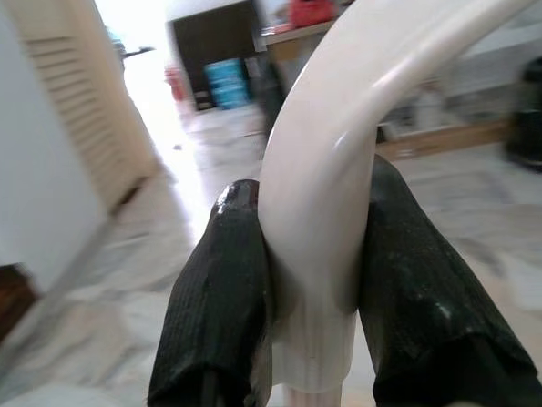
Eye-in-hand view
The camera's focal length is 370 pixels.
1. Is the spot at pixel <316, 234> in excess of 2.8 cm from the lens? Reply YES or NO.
YES.
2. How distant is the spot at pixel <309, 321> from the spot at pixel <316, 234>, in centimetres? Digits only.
2.5
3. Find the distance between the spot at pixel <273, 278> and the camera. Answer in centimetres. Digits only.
7.2
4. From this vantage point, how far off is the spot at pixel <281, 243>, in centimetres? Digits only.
6.5
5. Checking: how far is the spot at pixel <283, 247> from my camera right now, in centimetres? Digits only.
6.6
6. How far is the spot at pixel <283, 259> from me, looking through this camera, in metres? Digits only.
0.067
